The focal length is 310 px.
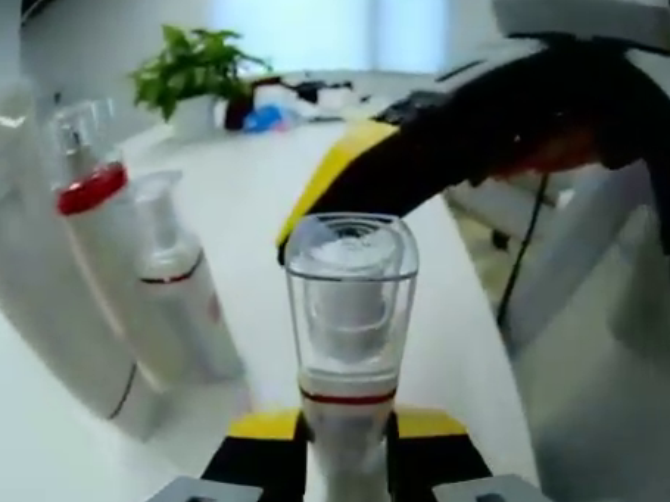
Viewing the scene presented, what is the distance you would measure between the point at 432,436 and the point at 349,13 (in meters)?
2.289

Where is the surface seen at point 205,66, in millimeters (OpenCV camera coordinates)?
(-343, -499, 679)

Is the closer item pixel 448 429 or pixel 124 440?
pixel 448 429

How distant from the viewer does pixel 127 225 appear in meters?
0.124

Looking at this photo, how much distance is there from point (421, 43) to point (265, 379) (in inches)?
89.25

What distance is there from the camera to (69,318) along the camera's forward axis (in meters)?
0.093

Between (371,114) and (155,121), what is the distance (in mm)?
1931

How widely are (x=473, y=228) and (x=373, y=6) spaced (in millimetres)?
1605

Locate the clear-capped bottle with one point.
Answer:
[348, 324]

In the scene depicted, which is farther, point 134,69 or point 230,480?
point 134,69

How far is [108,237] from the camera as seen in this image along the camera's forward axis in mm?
115

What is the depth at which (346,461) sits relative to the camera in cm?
9.2

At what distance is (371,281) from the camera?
6.1cm

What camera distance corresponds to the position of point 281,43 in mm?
1767

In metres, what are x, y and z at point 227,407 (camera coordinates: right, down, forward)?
(-0.062, 0.088, 0.155)

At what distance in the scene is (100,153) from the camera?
11.3 centimetres

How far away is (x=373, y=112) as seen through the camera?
988mm

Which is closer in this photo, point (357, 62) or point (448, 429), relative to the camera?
point (448, 429)
